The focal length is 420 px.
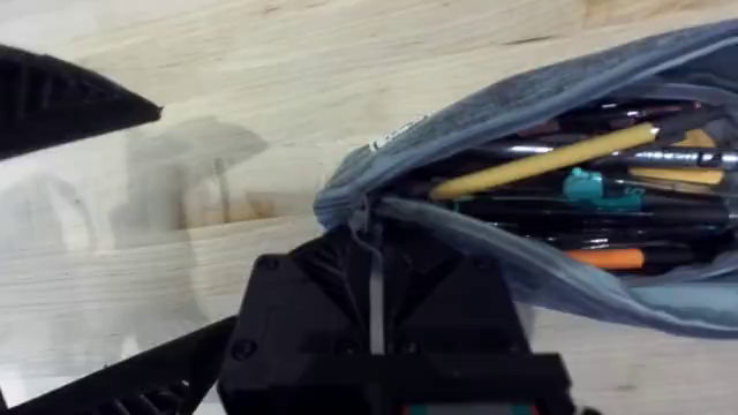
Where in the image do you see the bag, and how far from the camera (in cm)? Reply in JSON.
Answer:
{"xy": [542, 231], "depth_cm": 22.4}

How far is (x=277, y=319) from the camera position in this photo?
12.4cm

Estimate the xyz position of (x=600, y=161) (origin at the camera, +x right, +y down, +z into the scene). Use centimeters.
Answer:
(11.4, -2.0, 21.4)

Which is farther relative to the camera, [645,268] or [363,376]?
[645,268]

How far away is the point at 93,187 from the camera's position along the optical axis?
30.5cm

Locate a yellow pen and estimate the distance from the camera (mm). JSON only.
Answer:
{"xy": [542, 161], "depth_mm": 214}

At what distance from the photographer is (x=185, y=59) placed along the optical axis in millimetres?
303

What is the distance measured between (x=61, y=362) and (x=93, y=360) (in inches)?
1.02

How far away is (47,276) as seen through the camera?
30.4cm

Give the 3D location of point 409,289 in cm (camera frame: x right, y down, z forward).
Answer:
(1.2, 2.9, 13.9)

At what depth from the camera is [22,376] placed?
29.9cm

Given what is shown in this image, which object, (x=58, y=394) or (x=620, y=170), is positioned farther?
(x=620, y=170)

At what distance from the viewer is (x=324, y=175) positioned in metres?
0.276

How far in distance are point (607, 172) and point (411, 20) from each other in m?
0.154

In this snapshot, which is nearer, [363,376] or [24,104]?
[363,376]

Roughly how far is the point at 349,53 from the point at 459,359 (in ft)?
0.755

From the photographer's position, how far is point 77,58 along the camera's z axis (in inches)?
12.54

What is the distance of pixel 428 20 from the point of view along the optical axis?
27.6 cm

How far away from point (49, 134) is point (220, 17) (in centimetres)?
17.4
